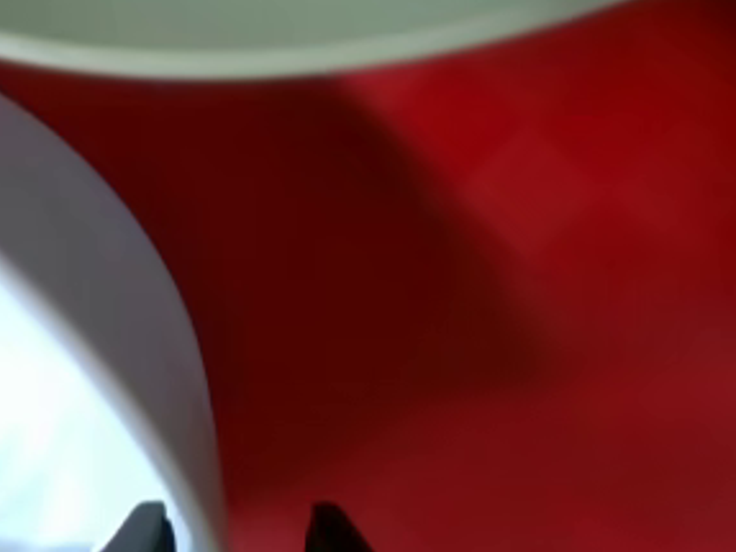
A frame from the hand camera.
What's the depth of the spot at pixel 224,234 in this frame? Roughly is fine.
about 106 mm
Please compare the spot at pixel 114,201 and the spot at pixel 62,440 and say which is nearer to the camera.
the spot at pixel 114,201
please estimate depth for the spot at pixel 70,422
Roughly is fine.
about 122 mm
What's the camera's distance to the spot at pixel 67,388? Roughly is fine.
about 119 mm
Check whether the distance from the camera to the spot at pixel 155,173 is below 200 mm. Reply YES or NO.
YES
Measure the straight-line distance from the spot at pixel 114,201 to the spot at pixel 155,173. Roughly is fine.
about 6 mm
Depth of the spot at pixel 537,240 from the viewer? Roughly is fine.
about 107 mm
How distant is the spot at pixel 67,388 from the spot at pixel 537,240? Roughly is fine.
about 69 mm
